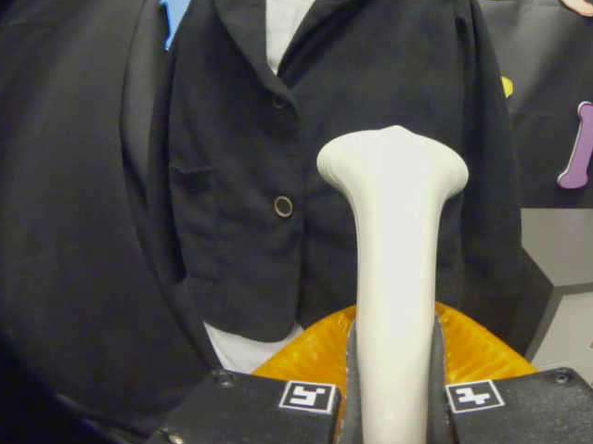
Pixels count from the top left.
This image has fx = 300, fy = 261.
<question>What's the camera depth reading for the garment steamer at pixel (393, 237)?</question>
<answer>approx. 0.123m</answer>
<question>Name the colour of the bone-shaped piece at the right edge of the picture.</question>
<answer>Purple</answer>
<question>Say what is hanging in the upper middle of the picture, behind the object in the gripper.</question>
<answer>It is a buttoned jacket.</answer>
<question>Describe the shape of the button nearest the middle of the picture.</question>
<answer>Round</answer>
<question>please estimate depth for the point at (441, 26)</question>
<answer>approx. 0.238m</answer>
